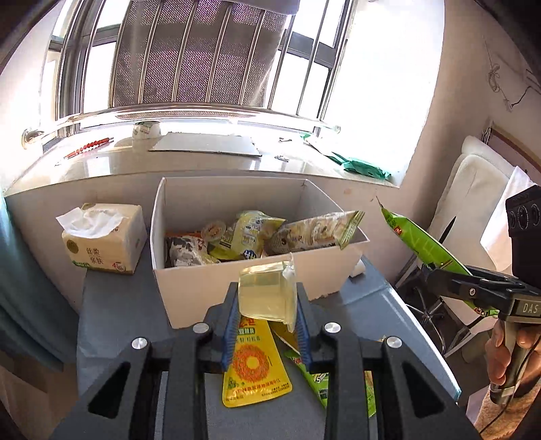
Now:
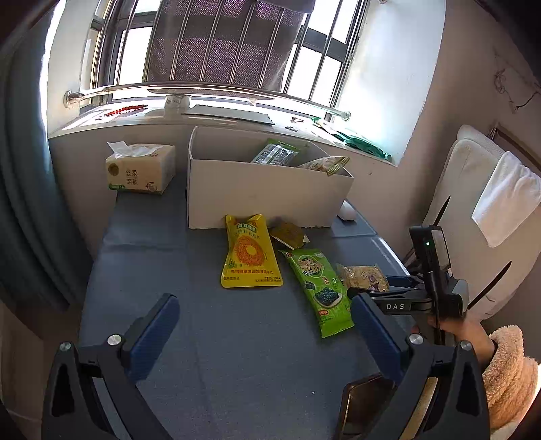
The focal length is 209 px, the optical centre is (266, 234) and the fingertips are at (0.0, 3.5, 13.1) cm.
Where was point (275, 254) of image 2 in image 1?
[280, 355]
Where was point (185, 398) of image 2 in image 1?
out of view
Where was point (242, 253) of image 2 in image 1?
[243, 369]
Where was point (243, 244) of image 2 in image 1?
[242, 358]
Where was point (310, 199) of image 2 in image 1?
[318, 277]
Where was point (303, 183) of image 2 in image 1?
[309, 263]
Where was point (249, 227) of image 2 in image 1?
[246, 331]
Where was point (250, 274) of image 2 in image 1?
[254, 391]
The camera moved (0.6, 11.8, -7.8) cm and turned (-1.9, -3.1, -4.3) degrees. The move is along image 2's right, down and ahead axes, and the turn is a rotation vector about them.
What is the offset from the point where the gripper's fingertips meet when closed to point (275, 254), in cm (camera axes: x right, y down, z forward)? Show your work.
In image 1: (280, 355)
Lens distortion: too large to triangulate
Estimated depth ≈ 33.0 cm
Right of the camera = (x - centre x) * depth / focal length = (275 - 266) * 33.0 / 209 = 1.4 cm
Down from the camera = (y - centre y) * depth / focal length = (254 - 234) * 33.0 / 209 = 3.2 cm
From the fingertips = (right, down, depth) - fingertips = (1.4, 3.2, 33.0) - (0.0, 3.5, 13.1) = (1.4, -0.3, 19.9) cm
Between the fingers? no
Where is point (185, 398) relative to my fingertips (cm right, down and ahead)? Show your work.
In image 1: out of view, so can't triangulate
Estimated depth ≈ 14.4 cm
Right of the camera ≈ -8.0 cm
Down from the camera ≈ 16.0 cm
From the fingertips = (right, down, depth) - fingertips = (-8.0, 16.0, 14.4) - (0.0, 3.5, 13.1) = (-8.0, 12.5, 1.3) cm
Between the fingers? no
